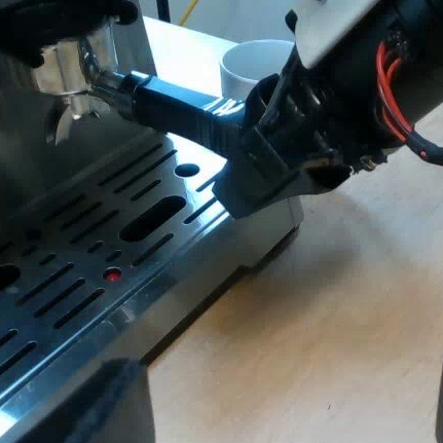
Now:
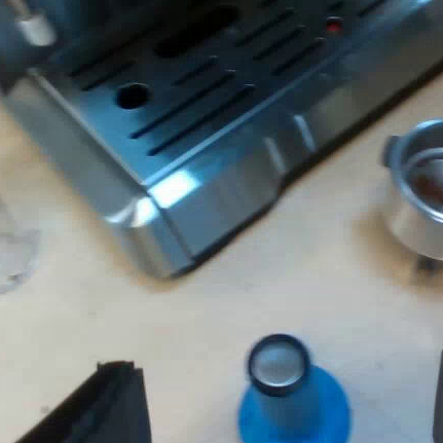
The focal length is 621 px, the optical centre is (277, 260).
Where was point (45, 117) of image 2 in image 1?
out of view
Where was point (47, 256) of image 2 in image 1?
out of view
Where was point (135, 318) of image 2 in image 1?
out of view
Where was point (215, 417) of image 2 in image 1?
out of view
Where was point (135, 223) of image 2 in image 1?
out of view
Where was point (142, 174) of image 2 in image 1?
out of view
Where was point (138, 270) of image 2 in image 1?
out of view
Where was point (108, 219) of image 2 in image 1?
out of view
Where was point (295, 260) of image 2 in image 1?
out of view
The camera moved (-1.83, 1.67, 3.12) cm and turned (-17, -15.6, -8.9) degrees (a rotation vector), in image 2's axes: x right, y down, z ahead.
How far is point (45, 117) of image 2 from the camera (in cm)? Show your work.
Same point in image 1: out of view, so can't triangulate
Estimated depth ≈ 32.7 cm
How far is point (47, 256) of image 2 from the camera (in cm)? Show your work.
Same point in image 1: out of view, so can't triangulate
Estimated depth ≈ 34.8 cm
